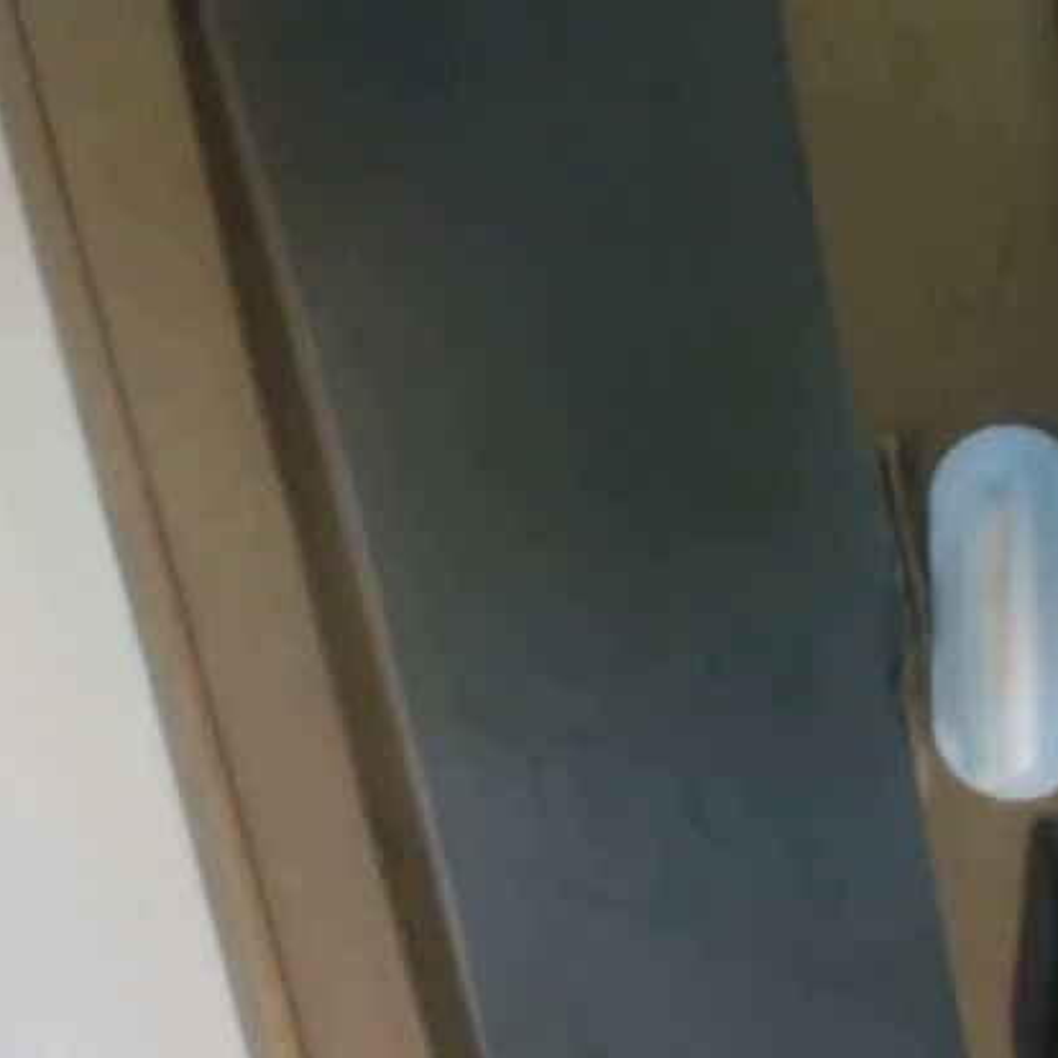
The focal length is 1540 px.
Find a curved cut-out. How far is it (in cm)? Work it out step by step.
Location: (1005, 491)
Edge pixels: (1009, 428), (1009, 798)
Size in the image = 798 - 428 = 370 px
Real size ≈ 3.7 cm
Depth = focal length × real size / size in the image = 1540 × 3.7 / 370 = 15.4 cm
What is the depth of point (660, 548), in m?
0.176
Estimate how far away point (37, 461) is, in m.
0.214
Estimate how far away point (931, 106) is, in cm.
14.4
